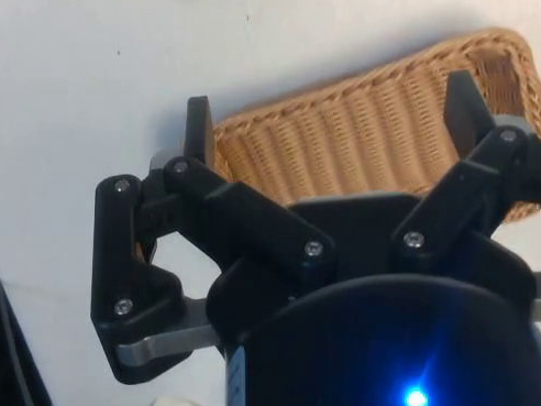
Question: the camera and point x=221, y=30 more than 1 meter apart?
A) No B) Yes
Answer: A)

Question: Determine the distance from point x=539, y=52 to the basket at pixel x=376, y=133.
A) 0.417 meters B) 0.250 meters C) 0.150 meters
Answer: C)

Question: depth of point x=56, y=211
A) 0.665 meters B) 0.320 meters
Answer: A)

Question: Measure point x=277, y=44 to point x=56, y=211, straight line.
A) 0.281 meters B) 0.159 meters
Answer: A)

